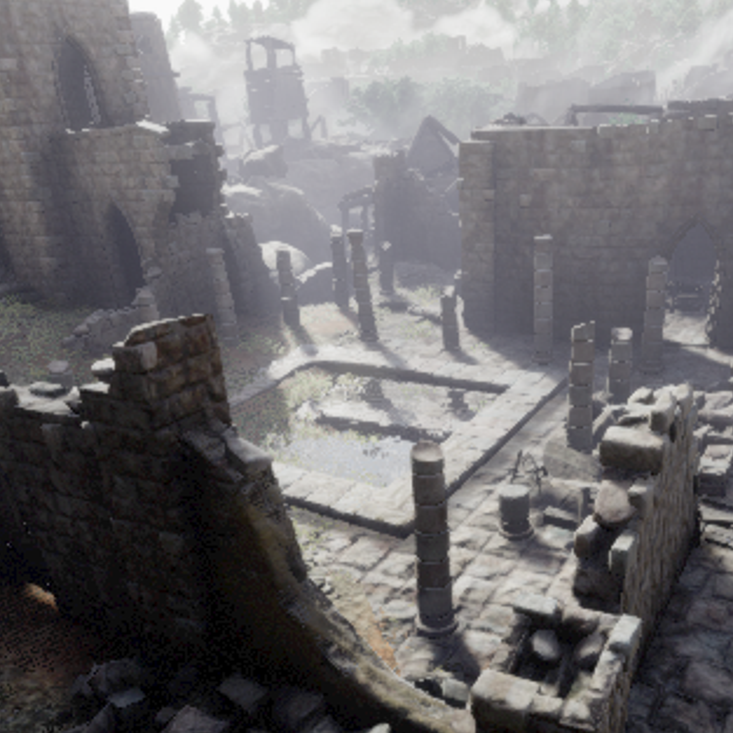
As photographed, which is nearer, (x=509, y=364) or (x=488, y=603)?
(x=488, y=603)

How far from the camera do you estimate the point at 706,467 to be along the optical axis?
15.3 metres

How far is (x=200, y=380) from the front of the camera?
972 centimetres

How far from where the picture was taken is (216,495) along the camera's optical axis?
9431 mm

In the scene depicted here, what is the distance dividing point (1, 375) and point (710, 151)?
20411 mm

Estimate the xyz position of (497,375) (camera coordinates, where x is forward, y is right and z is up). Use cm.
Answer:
(2295, 403, -38)

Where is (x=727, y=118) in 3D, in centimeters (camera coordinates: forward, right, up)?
(2269, 1047, 702)

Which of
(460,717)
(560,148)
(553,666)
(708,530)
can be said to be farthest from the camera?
(560,148)

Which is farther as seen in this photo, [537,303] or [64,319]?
[64,319]

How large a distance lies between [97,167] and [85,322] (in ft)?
19.8

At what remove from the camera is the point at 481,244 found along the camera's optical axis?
90.7 feet

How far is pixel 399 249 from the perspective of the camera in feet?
134

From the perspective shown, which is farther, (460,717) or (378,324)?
(378,324)

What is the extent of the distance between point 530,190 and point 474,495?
44.4 ft

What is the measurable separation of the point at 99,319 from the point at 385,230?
1815cm

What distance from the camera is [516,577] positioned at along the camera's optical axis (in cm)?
1344

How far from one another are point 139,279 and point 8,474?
22.0 metres

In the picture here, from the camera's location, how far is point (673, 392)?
10710 mm

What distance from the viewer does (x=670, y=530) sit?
36.9 ft

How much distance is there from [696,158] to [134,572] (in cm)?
2057

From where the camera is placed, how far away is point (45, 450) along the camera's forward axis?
1124 cm

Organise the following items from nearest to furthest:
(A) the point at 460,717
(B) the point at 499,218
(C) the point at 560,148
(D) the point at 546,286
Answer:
(A) the point at 460,717 → (D) the point at 546,286 → (C) the point at 560,148 → (B) the point at 499,218

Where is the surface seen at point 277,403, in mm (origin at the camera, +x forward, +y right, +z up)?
(23053, -2681, -1245)
